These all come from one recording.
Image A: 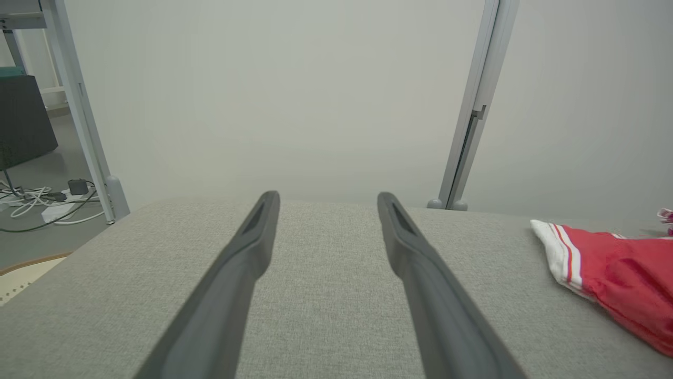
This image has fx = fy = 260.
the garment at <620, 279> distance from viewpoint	22.6 centimeters
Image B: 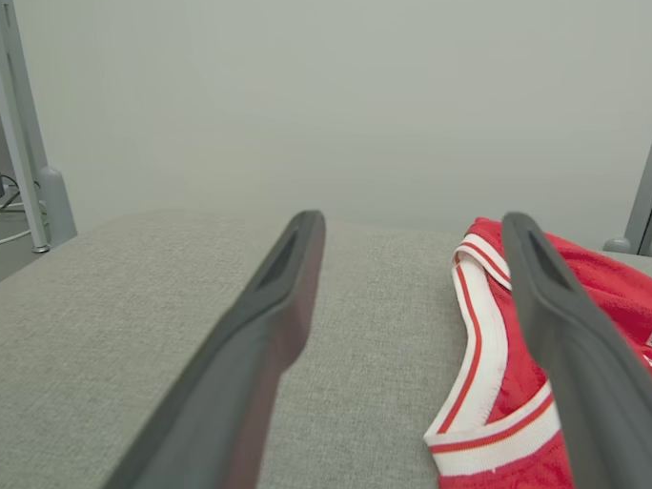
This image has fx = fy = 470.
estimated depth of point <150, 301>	35.9 centimeters
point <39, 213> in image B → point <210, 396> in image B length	114.2 centimeters
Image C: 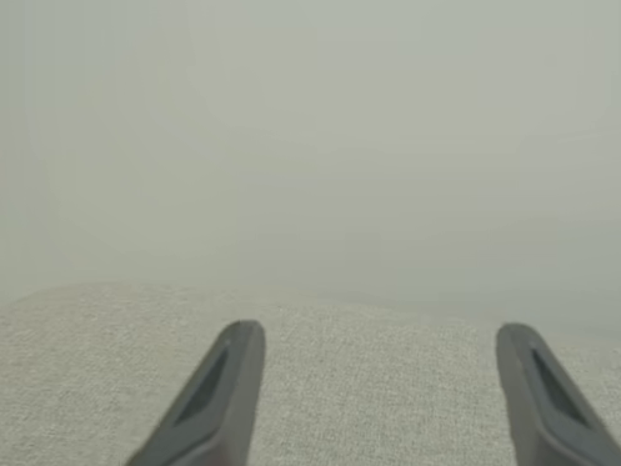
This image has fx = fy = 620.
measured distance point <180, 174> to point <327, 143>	18.4 centimeters
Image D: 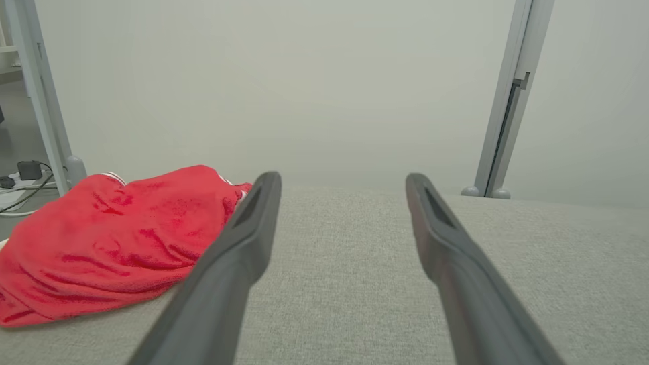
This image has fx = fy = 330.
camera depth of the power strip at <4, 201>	110.4 centimeters
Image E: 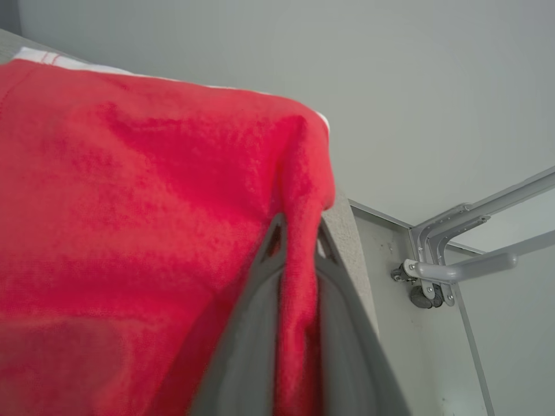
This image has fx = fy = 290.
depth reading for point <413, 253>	76.9 centimeters
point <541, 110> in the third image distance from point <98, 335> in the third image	46.3 centimeters
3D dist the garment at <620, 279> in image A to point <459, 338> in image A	30.0 centimeters
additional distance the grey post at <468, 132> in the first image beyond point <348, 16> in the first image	10.8 centimeters
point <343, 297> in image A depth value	24.8 centimeters
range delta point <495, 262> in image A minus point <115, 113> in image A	-36.8 centimeters
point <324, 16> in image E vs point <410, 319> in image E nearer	point <324, 16> in image E
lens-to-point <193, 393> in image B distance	7.1 centimeters
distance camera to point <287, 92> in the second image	69.6 centimeters
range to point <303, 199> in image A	74.2 centimeters
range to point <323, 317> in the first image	22.9 centimeters
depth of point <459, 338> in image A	5.5 centimeters
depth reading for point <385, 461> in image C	27.3 centimeters
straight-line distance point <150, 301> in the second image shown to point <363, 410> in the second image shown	17.9 centimeters
